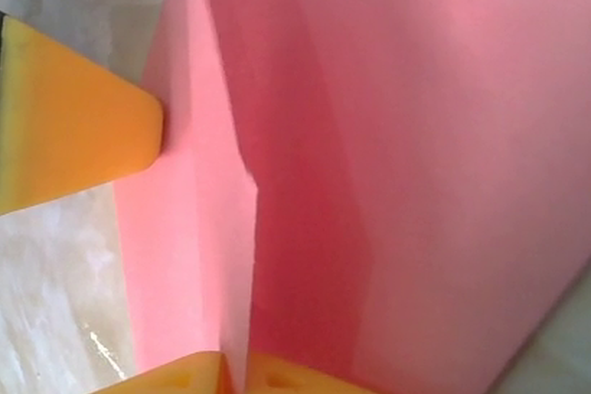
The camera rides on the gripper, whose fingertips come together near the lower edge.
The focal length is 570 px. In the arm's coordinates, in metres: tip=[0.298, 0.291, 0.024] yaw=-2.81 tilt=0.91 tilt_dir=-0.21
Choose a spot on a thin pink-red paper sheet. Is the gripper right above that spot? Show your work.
Thin pink-red paper sheet: pixel (424, 26)
Spot straight below the gripper: (285, 357)
Gap right in the image ≈ 0.028 m
Gap up in the image ≈ 0.054 m
Image right, in the arm's axes = (cos(yaw), sin(yaw)) = (cos(-2.81), sin(-2.81)) = (-0.946, -0.326)
Image up, in the arm's axes = (-sin(yaw), cos(yaw)) = (0.326, -0.946)
Move = gap right · image right + gap up · image up = 0.028 · (-0.946, -0.326) + 0.054 · (0.326, -0.946) = (-0.009, -0.060) m
Goal = tip + move = (0.298, 0.291) + (-0.009, -0.060) = (0.289, 0.231) m
Length of the move = √((-0.009)² + (-0.060)²) = 0.061 m
Lined up (within 0.02 m)? 0.061 ≥ 0.02, so no
